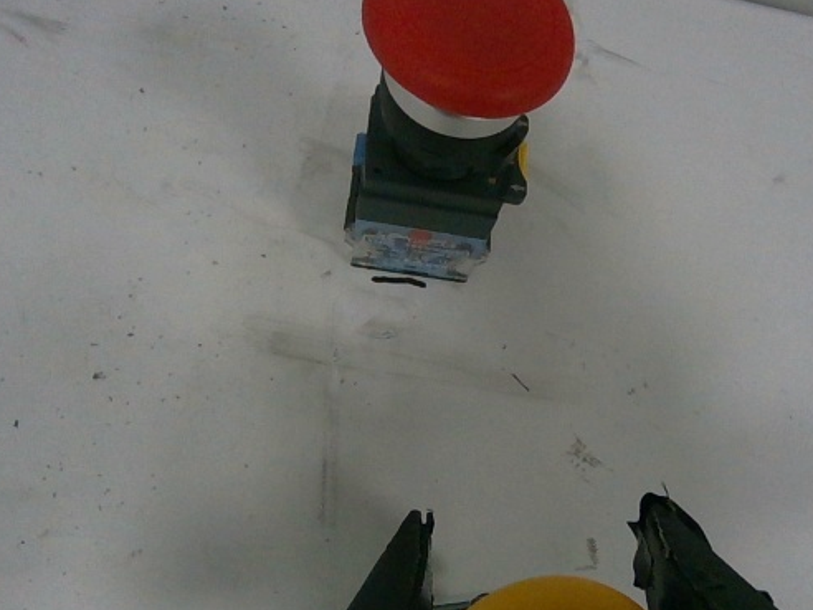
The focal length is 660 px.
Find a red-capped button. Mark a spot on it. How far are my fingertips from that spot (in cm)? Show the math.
Where the fingertips would meet: pixel (507, 520), depth: about 10.0 cm
Red-capped button: pixel (478, 42), depth: about 11.6 cm
Ahead = object depth - fingertip depth = 11.6 - 10.0 = 1.6 cm
Right of the fingertips: about -0.4 cm
Down from the fingertips: about -8.1 cm
Straight-line distance = sqrt(ahead^2 + right^2 + down^2) = sqrt(1.6^2 + (-0.4)^2 + (-8.1)^2) = 8.3 cm
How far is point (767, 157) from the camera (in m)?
0.225
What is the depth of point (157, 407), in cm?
15.9
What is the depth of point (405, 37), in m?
0.113
